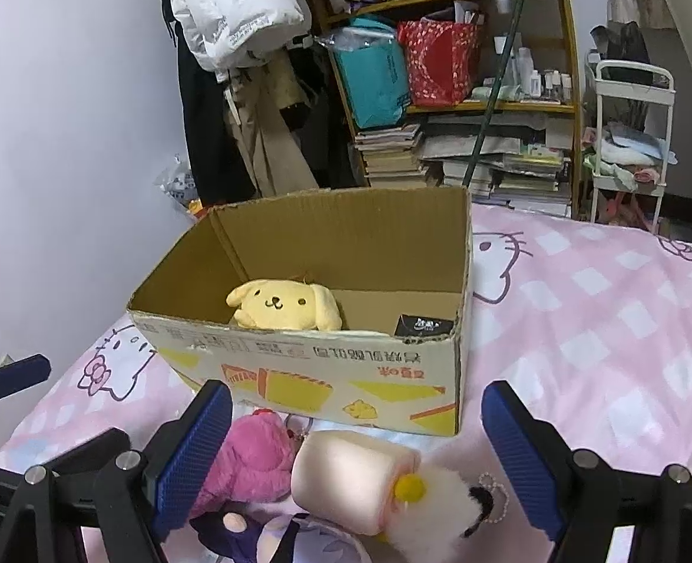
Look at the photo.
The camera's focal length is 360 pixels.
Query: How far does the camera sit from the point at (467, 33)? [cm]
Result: Approximately 76 centimetres
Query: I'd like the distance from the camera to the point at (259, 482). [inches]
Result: Approximately 8 inches
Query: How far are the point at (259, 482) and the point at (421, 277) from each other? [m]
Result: Approximately 0.22 metres
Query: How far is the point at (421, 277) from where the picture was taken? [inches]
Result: Approximately 13 inches
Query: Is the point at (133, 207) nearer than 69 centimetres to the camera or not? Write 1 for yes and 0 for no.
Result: 0
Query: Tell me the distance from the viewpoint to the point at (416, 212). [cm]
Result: Approximately 28 centimetres
